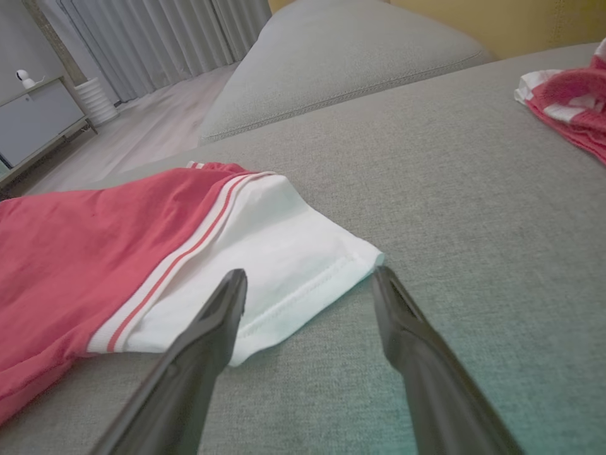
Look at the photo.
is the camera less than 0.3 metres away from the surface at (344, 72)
no
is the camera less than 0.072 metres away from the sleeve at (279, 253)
no
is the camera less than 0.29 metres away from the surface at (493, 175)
yes
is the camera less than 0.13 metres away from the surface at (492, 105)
no
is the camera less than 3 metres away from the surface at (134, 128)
yes
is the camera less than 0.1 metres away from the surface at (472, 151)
no
